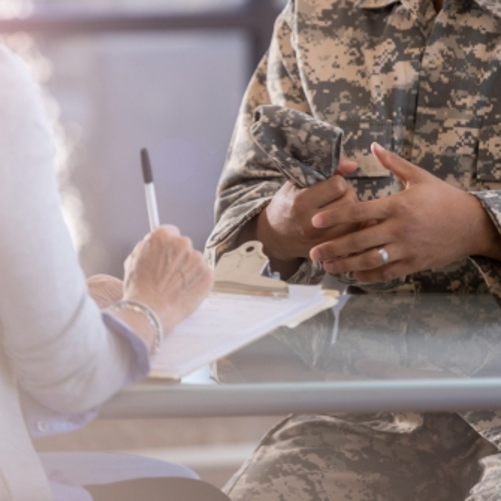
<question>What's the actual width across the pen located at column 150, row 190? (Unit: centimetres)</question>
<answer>1.0 centimetres</answer>
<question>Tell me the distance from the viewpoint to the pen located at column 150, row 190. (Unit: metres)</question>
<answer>1.425 metres</answer>
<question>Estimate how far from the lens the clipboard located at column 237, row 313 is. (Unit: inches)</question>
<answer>52.7 inches</answer>
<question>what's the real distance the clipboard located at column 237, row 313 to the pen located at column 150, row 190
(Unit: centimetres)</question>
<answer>18.0 centimetres</answer>
